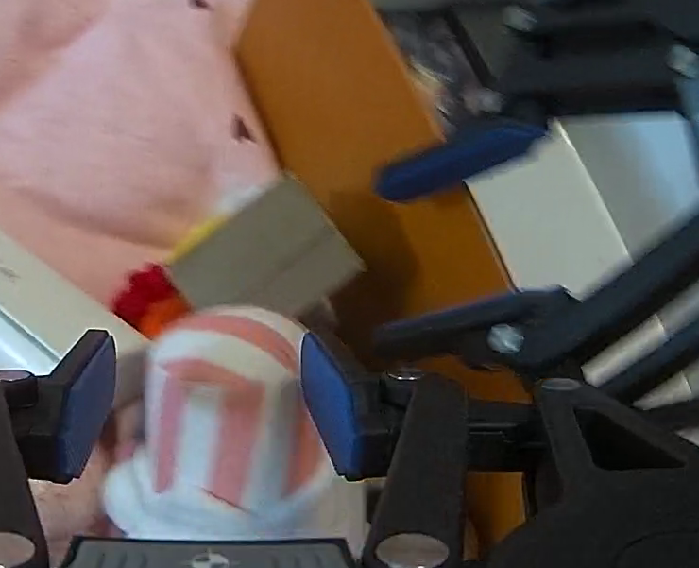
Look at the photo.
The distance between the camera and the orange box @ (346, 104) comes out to 26.9 cm.
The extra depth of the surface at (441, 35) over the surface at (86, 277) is 12.2 cm.
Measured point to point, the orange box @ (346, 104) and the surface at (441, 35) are 15.1 cm apart.
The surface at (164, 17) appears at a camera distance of 32.3 cm.
